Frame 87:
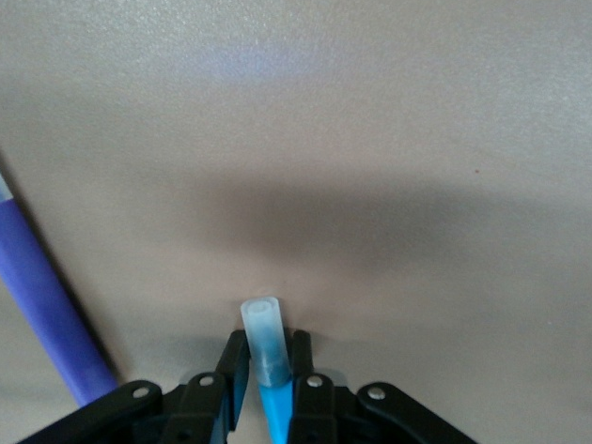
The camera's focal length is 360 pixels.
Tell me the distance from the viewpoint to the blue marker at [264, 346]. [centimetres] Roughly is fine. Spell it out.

Fourteen centimetres.

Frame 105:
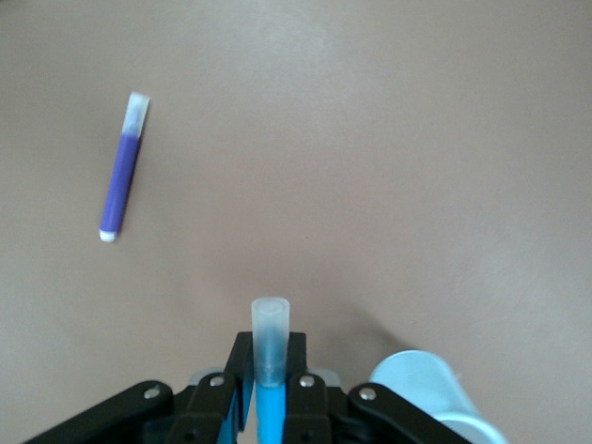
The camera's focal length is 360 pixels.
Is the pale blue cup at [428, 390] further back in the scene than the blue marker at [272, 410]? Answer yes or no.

Yes.

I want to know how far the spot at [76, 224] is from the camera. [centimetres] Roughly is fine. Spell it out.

Thirty-four centimetres.

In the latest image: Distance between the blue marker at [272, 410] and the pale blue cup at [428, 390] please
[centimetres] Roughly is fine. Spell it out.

Nineteen centimetres.

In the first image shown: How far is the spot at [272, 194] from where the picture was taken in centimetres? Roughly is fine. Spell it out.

Fourteen centimetres.

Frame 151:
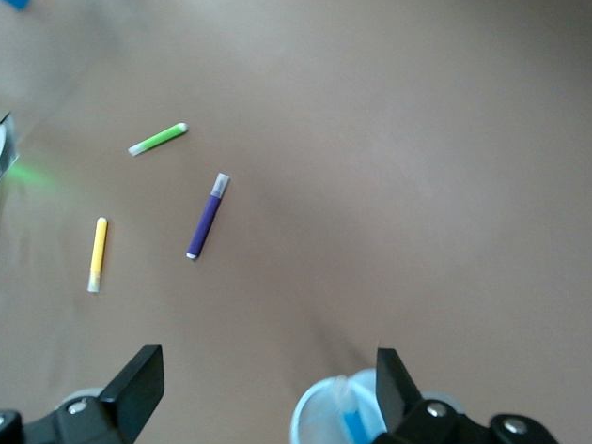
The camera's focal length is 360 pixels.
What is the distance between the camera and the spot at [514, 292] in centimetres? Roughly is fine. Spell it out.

Thirty-three centimetres.

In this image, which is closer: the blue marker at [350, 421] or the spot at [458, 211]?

The blue marker at [350, 421].

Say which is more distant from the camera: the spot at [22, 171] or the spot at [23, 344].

The spot at [22, 171].

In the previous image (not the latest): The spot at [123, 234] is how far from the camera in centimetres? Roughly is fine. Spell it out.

Thirty-four centimetres.

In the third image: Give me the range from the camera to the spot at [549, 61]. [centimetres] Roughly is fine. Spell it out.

Thirty-seven centimetres.

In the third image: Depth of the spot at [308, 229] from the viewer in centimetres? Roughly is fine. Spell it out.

Forty-five centimetres.

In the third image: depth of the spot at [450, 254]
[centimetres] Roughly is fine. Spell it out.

Thirty-seven centimetres.

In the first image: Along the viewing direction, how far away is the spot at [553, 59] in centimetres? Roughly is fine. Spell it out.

Thirteen centimetres.

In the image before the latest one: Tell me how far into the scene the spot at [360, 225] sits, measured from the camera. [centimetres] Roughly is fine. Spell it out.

Thirty-three centimetres.

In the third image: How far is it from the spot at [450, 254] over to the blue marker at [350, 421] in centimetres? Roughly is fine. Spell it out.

Nineteen centimetres.

